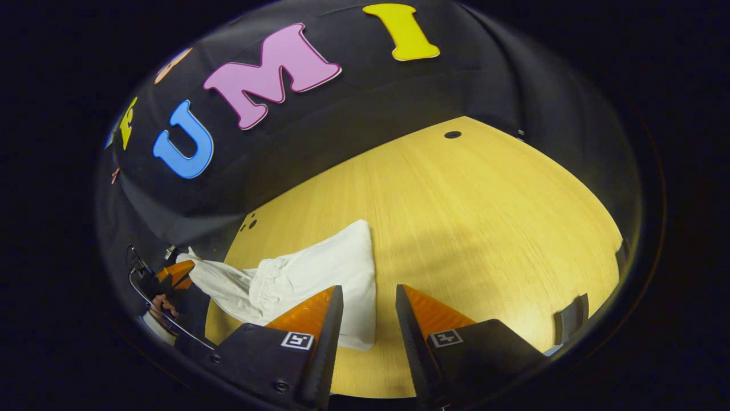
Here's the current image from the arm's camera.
The z-distance from the camera to the yellow wooden tabletop seen at x=485, y=228 is 24 cm.
The z-distance from the camera to pixel x=374, y=266 is 29 cm.
Along the camera's viewing axis, pixel x=474, y=226 is 25 cm out.
The range from the camera to pixel x=398, y=151 is 55 cm.
